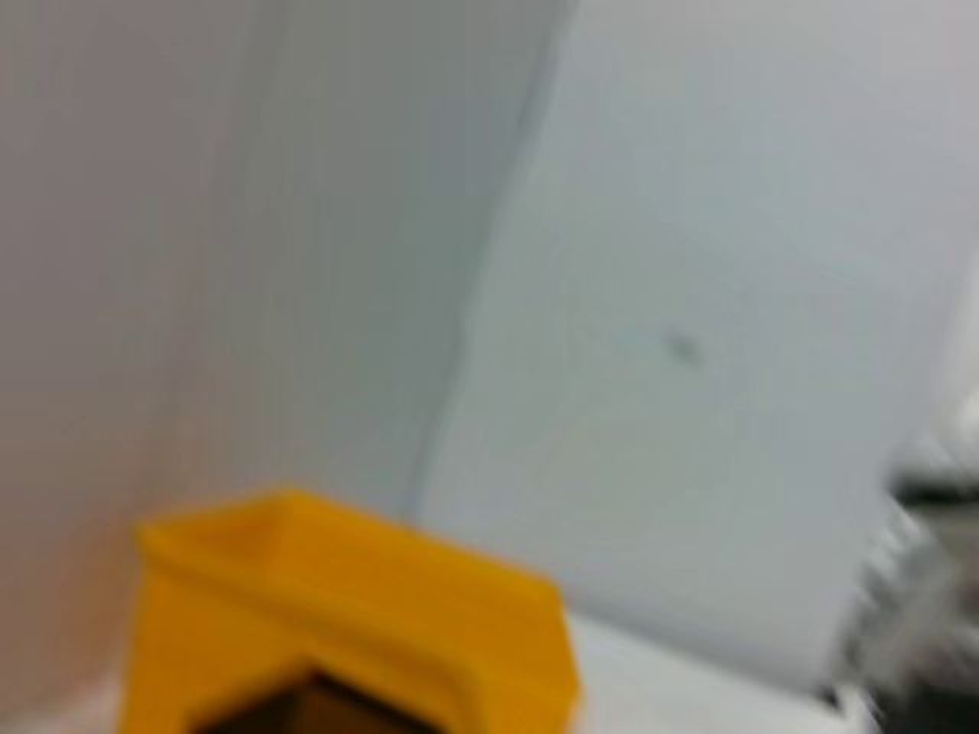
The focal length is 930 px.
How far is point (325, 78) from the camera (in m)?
0.545
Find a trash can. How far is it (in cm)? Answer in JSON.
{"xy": [354, 613], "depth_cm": 41.5}
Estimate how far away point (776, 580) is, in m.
0.813
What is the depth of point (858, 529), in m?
0.791
